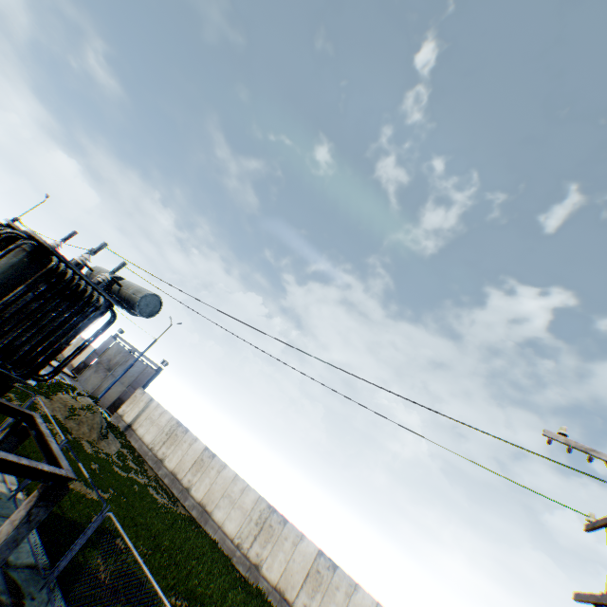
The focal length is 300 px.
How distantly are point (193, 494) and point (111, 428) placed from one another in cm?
1033

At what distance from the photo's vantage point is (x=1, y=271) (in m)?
6.85

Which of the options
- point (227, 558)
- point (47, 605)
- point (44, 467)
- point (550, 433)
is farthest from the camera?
point (227, 558)

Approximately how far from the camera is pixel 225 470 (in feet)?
72.3

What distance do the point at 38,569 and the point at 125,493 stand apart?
8746 mm

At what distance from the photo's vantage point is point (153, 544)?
1380cm

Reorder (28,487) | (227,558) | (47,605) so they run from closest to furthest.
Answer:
(47,605), (28,487), (227,558)

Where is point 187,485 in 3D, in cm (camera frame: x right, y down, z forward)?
(-851, 1330, 2222)

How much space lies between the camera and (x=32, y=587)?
7.91 m

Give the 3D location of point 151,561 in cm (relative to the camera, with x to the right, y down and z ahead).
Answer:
(-631, 1067, 1258)

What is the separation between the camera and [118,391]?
3083 cm

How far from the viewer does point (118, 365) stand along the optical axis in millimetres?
33375

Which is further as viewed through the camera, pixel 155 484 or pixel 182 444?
pixel 182 444

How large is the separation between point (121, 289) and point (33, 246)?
2.71m

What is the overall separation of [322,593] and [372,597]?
2602mm

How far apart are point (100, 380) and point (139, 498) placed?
65.6 feet

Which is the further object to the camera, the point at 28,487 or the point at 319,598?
the point at 319,598

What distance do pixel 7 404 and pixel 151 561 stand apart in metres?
10.7

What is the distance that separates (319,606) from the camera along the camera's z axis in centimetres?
1591

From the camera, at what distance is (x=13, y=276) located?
6945 mm

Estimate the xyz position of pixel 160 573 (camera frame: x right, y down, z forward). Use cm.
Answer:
(-580, 1097, 1234)

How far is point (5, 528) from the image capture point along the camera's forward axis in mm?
5035
